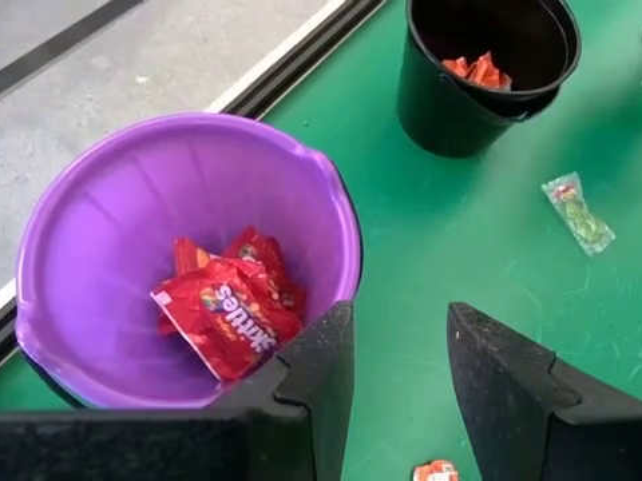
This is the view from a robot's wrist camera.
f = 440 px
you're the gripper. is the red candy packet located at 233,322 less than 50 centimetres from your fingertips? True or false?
True.

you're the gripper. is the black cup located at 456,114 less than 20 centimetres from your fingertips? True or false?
False.

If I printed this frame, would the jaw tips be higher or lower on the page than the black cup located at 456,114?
Lower.

